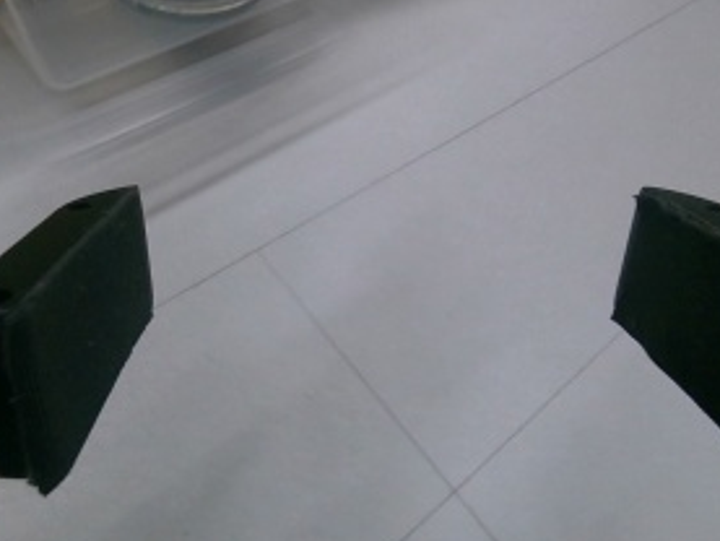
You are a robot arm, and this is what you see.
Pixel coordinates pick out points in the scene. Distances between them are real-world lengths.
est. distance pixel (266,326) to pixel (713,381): 11.7 centimeters
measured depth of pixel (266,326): 16.8 centimeters
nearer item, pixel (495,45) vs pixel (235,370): Pixel (235,370)
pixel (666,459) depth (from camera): 16.7 centimeters
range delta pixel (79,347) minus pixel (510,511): -7.6 centimeters
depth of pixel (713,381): 8.1 centimeters
